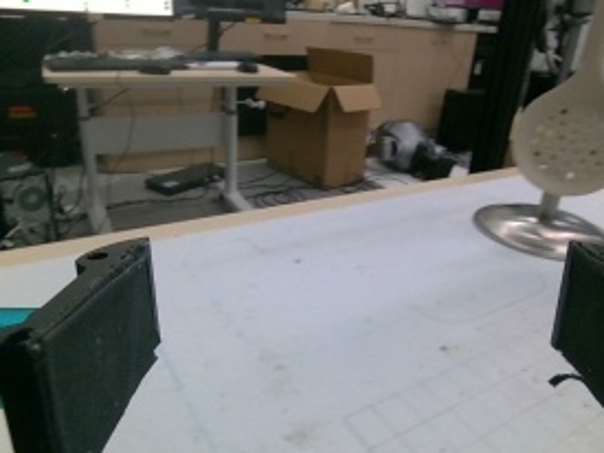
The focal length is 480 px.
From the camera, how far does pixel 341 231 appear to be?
0.498 metres

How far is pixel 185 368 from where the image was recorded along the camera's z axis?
297 mm

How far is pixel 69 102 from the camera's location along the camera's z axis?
2.447 meters

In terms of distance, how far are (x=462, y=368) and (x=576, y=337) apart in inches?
9.28

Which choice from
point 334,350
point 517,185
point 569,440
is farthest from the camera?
point 517,185

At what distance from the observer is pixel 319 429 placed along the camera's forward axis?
257mm

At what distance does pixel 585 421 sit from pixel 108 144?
1.996 meters

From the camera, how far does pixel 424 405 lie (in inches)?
10.95

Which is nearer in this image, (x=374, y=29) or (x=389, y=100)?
(x=374, y=29)

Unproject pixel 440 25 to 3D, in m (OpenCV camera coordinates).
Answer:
(0.936, -1.357, 3.234)

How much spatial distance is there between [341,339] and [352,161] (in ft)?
7.420

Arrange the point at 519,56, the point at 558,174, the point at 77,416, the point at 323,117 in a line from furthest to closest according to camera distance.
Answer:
1. the point at 323,117
2. the point at 519,56
3. the point at 558,174
4. the point at 77,416

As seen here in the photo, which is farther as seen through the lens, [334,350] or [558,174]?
[558,174]

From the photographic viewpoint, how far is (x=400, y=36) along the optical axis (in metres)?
3.099

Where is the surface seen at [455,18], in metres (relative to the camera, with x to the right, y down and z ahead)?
(1.086, -1.464, 3.378)

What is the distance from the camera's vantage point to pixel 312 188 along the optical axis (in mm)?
2519

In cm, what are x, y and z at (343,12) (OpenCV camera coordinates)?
(25.9, -132.1, 296.9)

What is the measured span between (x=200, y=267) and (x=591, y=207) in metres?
0.507

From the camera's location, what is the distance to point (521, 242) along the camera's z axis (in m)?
0.482

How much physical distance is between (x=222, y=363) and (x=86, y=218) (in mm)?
1841

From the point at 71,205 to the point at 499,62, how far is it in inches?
69.53

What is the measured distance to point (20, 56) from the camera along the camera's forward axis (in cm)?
248.8

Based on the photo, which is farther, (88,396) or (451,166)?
(451,166)
